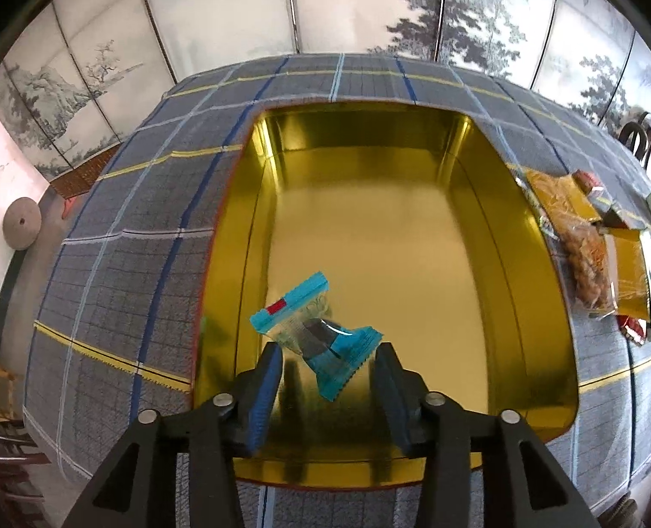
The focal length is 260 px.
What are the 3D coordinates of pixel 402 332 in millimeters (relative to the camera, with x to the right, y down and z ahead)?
(44, 39, 143)

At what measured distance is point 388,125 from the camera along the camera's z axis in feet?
0.646

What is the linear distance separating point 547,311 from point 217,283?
0.174 metres

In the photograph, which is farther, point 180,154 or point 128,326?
point 180,154

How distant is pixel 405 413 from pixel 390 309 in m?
0.084

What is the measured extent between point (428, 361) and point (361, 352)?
0.144 feet

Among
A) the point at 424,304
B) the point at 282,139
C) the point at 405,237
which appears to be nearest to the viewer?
the point at 424,304

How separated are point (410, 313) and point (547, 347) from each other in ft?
0.286

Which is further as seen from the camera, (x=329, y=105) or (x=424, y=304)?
(x=329, y=105)

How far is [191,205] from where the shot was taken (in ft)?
0.671

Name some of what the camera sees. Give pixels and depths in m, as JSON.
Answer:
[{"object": "blue packet", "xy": [317, 329], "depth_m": 0.125}, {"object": "gold tin", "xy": [540, 231], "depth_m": 0.113}]

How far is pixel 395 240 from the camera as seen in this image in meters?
0.173

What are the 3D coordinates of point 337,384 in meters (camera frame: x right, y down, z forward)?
(0.006, 0.058, 0.117)

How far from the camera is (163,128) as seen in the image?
0.297 meters

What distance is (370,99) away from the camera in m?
0.279

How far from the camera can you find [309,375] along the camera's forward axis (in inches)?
5.26

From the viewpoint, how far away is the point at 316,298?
0.431ft

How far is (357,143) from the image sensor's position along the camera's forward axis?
0.215 m
